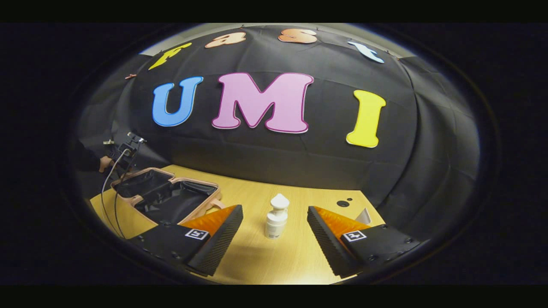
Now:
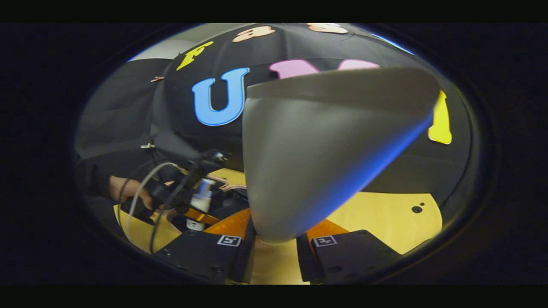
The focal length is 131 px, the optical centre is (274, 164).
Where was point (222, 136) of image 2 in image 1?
[172, 136]
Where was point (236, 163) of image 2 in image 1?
[183, 160]
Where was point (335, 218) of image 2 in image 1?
[258, 206]
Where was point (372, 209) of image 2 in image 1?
[296, 201]
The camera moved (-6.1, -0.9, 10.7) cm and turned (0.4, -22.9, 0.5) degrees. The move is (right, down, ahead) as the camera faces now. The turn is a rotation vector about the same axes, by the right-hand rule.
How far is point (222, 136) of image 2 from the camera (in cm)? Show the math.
Match in image 1: (172, 136)
Lens distortion: too large to triangulate
Depth ~ 58.6 cm
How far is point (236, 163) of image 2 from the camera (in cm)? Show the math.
Match in image 1: (183, 160)
Lens distortion: too large to triangulate
Depth ~ 66.4 cm
